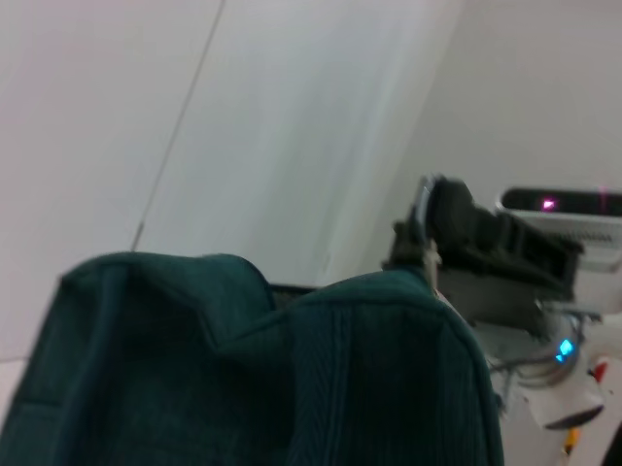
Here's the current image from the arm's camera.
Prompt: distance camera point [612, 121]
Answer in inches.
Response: 50.1 inches

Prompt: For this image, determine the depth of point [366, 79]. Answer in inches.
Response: 37.9 inches

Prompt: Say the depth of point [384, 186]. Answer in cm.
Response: 130.3 centimetres

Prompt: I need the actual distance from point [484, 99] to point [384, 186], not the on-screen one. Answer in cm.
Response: 29.2 centimetres

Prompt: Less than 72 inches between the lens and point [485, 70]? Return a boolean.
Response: true

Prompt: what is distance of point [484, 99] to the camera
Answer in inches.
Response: 51.6 inches

